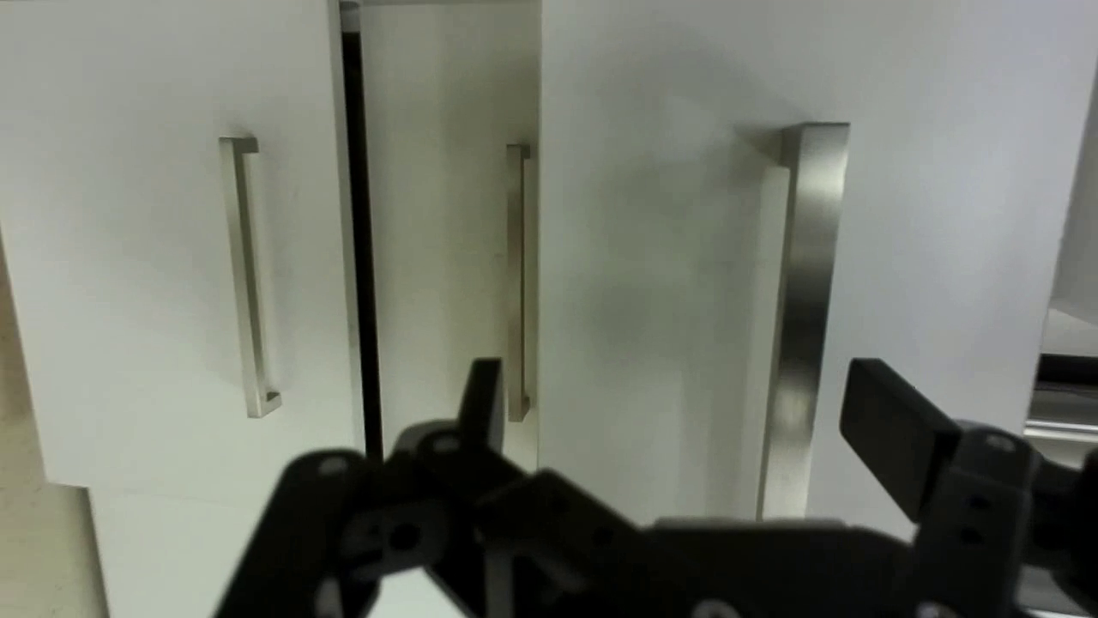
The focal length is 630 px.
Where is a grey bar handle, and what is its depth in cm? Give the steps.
Position in the image: (261, 396)
Edges: (237, 138), (263, 415)
Size in pixels = √((263 − 237)² + (415 − 138)²) = 278 px
Physical size ≈ 25.8 cm
Distance = focal length × physical size ÷ size in pixels = 630 × 25.8 ÷ 278 = 58.5 cm
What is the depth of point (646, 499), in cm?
53.4
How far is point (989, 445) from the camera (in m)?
0.114
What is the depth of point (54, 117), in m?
0.592
